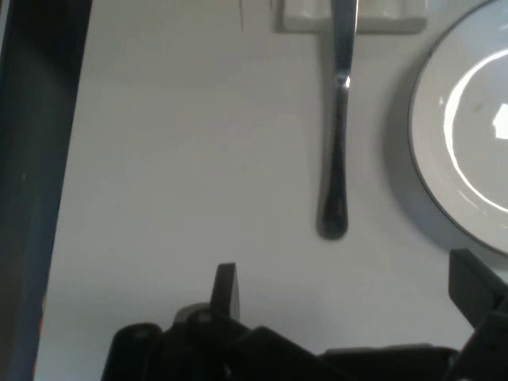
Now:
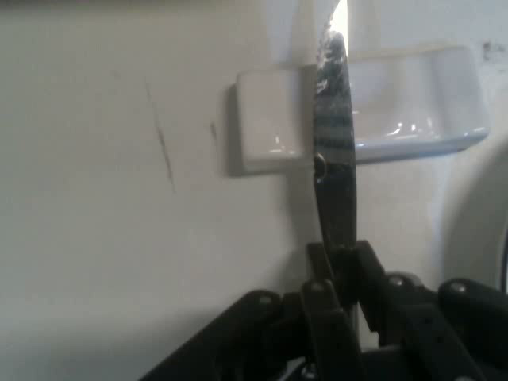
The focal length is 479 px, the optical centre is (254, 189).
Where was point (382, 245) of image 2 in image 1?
[357, 83]
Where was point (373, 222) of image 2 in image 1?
[355, 69]
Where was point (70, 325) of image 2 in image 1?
[175, 102]
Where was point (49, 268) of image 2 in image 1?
[168, 70]
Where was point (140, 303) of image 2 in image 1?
[214, 96]
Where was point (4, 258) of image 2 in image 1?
[144, 61]
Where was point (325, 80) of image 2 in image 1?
out of view
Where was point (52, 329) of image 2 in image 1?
[165, 103]
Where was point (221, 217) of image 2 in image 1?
[266, 55]
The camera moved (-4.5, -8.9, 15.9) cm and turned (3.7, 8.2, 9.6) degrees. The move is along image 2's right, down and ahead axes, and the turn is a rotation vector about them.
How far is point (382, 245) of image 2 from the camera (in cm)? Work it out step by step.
Same point in image 1: (357, 83)
Lens distortion: small
With the camera's turn undone = (357, 83) rotated by (-3.7, -8.2, -9.6) degrees = (271, 107)
Parallax in y = 107 - 245 = -138 px
Pixels from centre = 107 - 189 = -82 px
Depth = (focal length * move down - pixels from centre * move ahead) / parallax = (479 * (-8.9) - (-82) * 15.9) / (-138) = (-4263.1 - (-1303.8)) / (-138) = -2959.3 / (-138) = 21.4 cm
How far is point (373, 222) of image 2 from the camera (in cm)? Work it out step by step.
Same point in image 1: (355, 69)
Lens distortion: small
With the camera's turn undone = (355, 69) rotated by (-3.7, -8.2, -9.6) degrees = (266, 94)
Parallax in y = 94 - 222 = -128 px
Pixels from centre = 94 - 189 = -95 px
Depth = (focal length * move down - pixels from centre * move ahead) / parallax = (479 * (-8.9) - (-95) * 15.9) / (-128) = (-4263.1 - (-1510.5)) / (-128) = -2752.6 / (-128) = 21.5 cm
